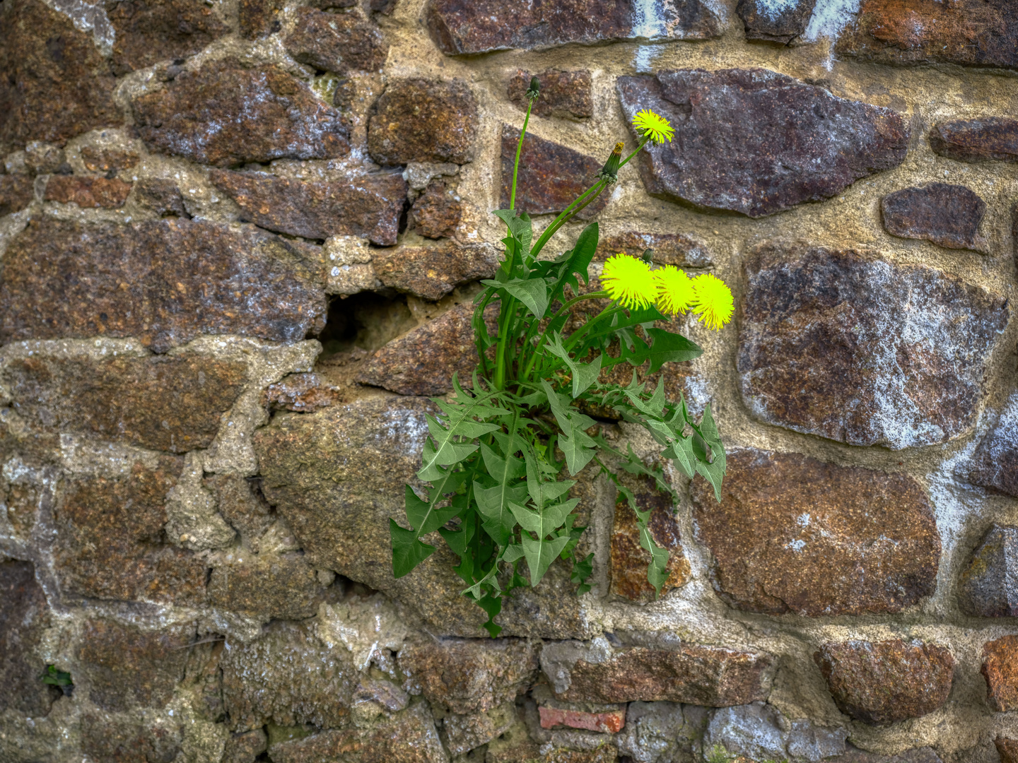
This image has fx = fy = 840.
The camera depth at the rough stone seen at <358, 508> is 65.7 centimetres.
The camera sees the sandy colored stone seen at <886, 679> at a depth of 64.3 centimetres.
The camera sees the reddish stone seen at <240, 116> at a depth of 66.8 centimetres.
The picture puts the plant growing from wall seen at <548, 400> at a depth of 56.4 centimetres.
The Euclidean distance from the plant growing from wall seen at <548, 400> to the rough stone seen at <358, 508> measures 19.2 centimetres.
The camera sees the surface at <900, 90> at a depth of 65.8 centimetres.
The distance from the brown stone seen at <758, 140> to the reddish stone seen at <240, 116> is 40.8 centimetres.
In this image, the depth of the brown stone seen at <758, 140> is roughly 65.1 centimetres.
